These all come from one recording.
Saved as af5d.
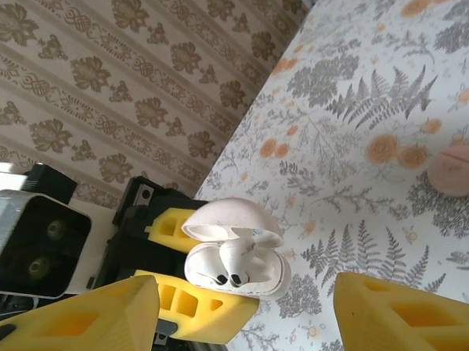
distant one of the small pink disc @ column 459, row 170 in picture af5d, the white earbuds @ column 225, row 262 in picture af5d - The small pink disc
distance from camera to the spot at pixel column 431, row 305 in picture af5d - 6.9 cm
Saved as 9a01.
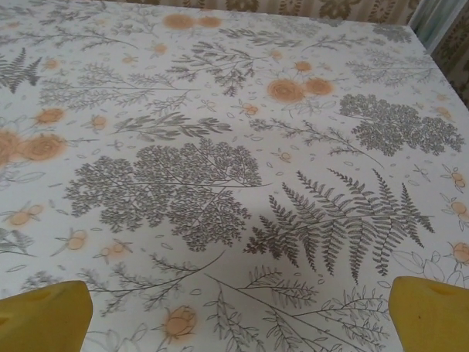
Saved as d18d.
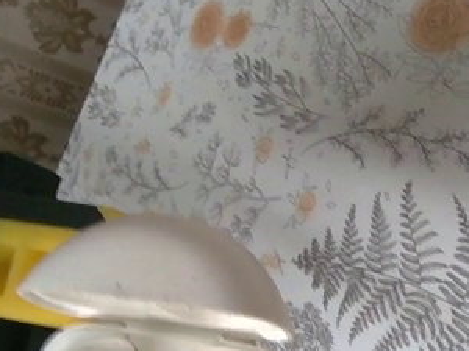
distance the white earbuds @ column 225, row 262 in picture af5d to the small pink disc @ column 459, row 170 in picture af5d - 24.8 cm
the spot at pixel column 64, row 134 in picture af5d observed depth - 60.1 cm
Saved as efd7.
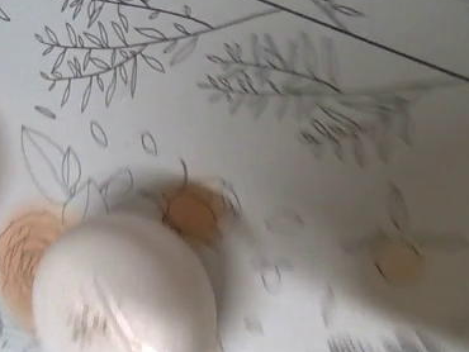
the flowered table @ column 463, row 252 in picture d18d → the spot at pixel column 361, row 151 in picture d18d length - 8.9 cm
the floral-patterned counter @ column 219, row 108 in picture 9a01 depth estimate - 30.6 cm
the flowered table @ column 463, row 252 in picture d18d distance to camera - 28.5 cm
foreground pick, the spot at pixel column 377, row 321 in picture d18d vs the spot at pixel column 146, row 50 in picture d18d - The spot at pixel column 377, row 321 in picture d18d
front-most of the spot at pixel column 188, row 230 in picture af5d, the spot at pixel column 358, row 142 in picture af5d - The spot at pixel column 188, row 230 in picture af5d
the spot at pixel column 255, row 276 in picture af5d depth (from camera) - 13.0 cm
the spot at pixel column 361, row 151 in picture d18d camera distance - 34.7 cm
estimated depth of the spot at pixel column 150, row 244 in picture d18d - 9.9 cm
